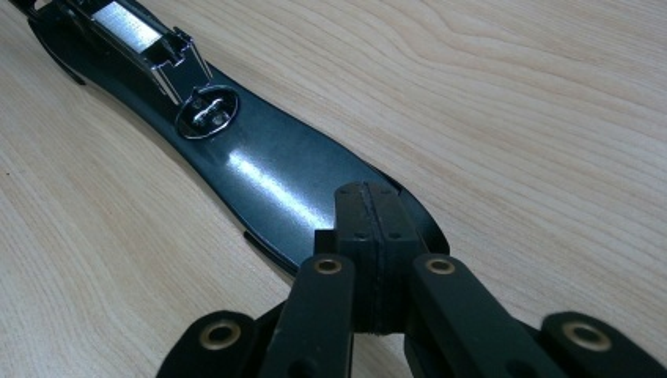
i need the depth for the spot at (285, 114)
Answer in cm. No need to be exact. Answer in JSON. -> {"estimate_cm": 15}
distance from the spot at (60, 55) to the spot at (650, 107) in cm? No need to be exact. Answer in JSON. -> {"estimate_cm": 27}
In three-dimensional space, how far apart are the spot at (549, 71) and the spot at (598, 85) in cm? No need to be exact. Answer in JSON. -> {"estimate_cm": 2}
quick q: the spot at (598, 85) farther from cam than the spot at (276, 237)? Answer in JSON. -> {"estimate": true}
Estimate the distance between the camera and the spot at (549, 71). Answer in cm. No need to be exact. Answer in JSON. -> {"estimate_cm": 16}
